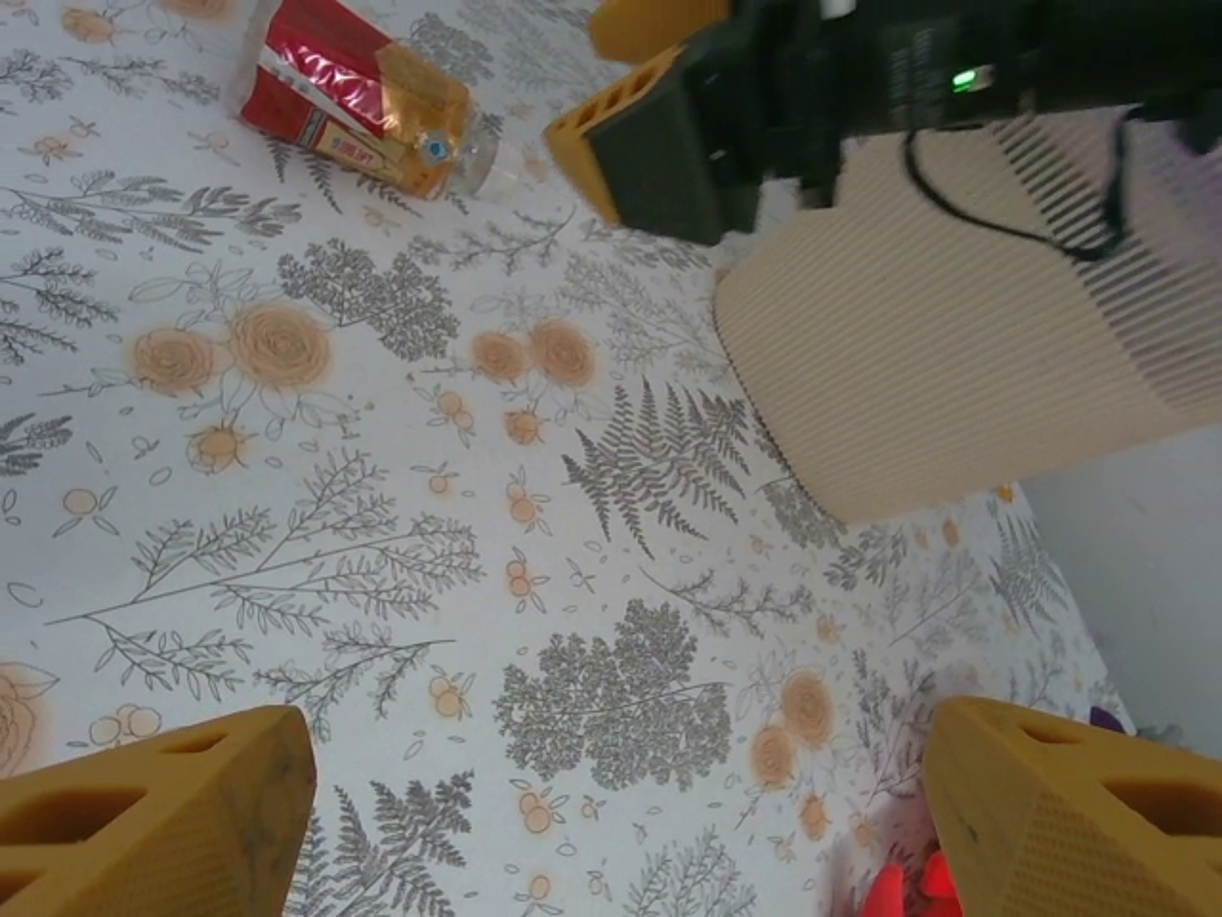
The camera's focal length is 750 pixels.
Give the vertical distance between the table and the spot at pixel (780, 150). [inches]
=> 7.6 inches
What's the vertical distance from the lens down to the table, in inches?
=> 11.5 inches
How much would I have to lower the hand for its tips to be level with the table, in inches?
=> 8.3 inches
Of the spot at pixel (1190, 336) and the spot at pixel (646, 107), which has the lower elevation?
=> the spot at pixel (646, 107)
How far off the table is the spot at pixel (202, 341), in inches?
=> 0.0 inches
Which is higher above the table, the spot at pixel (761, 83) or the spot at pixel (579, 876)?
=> the spot at pixel (761, 83)
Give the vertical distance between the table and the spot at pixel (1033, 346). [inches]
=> 6.6 inches
